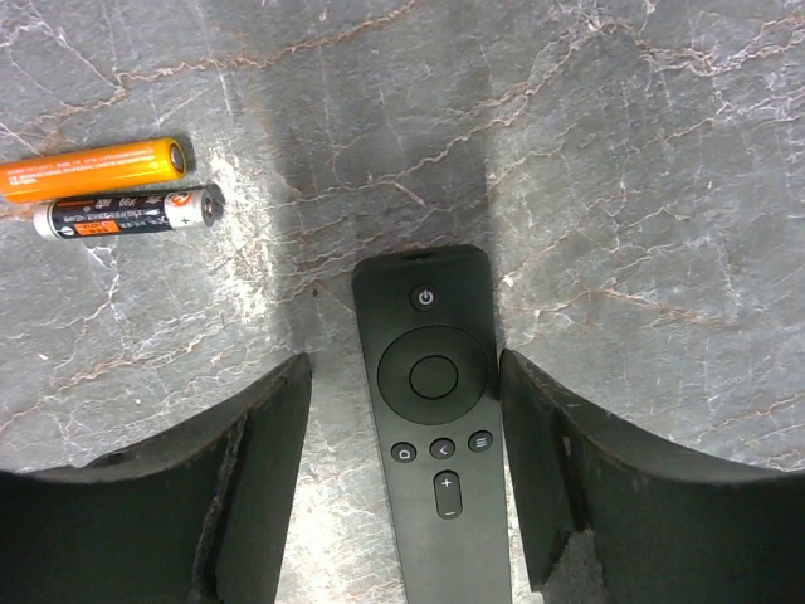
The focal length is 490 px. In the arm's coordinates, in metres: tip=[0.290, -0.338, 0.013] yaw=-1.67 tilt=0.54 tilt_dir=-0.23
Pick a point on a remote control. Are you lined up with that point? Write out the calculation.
Remote control: pixel (423, 302)
Where the gripper would land: (402, 367)
Offset right in the picture ≈ 0.006 m
Offset up in the picture ≈ 0.024 m
Picture right, in the arm's axes = (cos(yaw), sin(yaw)) = (cos(-1.67), sin(-1.67)) = (-0.099, -0.995)
Picture up, in the arm's axes = (-sin(yaw), cos(yaw)) = (0.995, -0.099)
Move = offset right × picture right + offset up × picture up = 0.006 × (-0.099, -0.995) + 0.024 × (0.995, -0.099) = (0.023, -0.008) m
Target = tip + move = (0.290, -0.338) + (0.023, -0.008) = (0.313, -0.346) m
Distance to move = √(0.023² + (-0.008)²) = 0.024 m
Lined up (within 0.02 m)? 0.024 ≥ 0.02, so no
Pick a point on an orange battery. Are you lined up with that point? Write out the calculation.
Orange battery: pixel (146, 162)
Where the gripper would land: (402, 367)
Offset right in the picture ≈ -0.062 m
Offset up in the picture ≈ 0.060 m
Picture right, in the arm's axes = (cos(yaw), sin(yaw)) = (cos(-1.67), sin(-1.67)) = (-0.099, -0.995)
Picture up, in the arm's axes = (-sin(yaw), cos(yaw)) = (0.995, -0.099)
Move = offset right × picture right + offset up × picture up = -0.062 × (-0.099, -0.995) + 0.060 × (0.995, -0.099) = (0.066, 0.056) m
Target = tip + move = (0.290, -0.338) + (0.066, 0.056) = (0.356, -0.282) m
Distance to move = √(0.066² + 0.056²) = 0.087 m
Lined up (within 0.02 m)? 0.087 ≥ 0.02, so no
